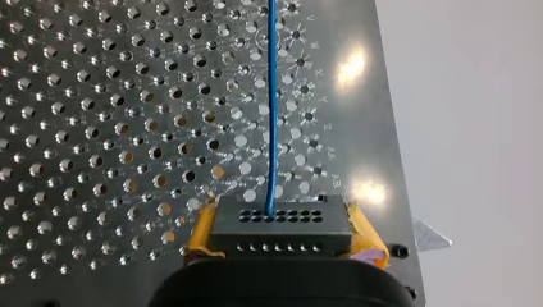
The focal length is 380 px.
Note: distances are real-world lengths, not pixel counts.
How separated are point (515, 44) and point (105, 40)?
1.016 feet

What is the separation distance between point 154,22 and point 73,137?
0.320 ft

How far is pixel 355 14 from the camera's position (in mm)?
282

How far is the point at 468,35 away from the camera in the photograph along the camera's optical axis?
0.987ft

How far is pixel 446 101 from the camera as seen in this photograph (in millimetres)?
299

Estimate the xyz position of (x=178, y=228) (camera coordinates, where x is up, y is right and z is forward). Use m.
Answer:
(-0.044, -0.065, 0.266)

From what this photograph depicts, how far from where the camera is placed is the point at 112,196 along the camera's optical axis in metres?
0.265

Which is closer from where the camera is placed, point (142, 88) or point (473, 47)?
point (142, 88)

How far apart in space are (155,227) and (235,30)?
14.9 centimetres

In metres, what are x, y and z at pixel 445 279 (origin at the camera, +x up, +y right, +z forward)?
(-0.088, 0.131, 0.296)

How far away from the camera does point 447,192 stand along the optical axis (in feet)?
0.976

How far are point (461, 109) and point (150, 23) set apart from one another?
240 mm

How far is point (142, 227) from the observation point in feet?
0.869

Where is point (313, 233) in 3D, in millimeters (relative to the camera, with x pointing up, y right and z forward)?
(-20, 11, 110)

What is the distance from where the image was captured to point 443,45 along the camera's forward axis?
0.980ft

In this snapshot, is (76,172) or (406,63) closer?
(76,172)

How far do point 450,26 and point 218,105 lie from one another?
0.620 ft

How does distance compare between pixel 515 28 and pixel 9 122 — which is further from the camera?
pixel 515 28

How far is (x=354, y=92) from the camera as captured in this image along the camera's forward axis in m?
0.279

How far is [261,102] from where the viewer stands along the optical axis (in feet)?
0.898

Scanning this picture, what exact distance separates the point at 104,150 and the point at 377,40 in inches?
8.20
